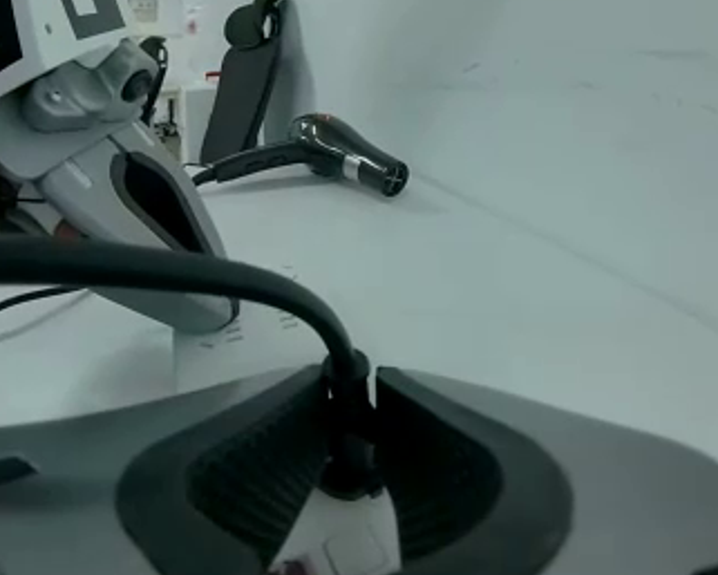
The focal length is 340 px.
Prompt: distance from camera to the spot at pixel x=611, y=249 in millimeters? Digits only.
Response: 282

Prompt: the camera and the spot at pixel x=609, y=166 less than 200 millimeters apart?
Response: No

Prompt: How far off is the spot at pixel x=430, y=43 from whoever took this picture in millimeters? Digits only.
Response: 387

Prompt: Which of the spot at pixel x=106, y=406 or the spot at pixel x=508, y=121 is the shorter distance from the camera?
Response: spot at pixel x=106, y=406

Prompt: i need the depth for the spot at pixel x=486, y=86
(Unit: millimeters) Digits only.
Response: 341

Prompt: Is the spot at pixel x=405, y=92 less than 600 millimeters from the camera?
Response: Yes

Prompt: how far between the spot at pixel x=609, y=166 and the spot at pixel x=405, y=92
(Unit: millimeters) Digits only.
Response: 328

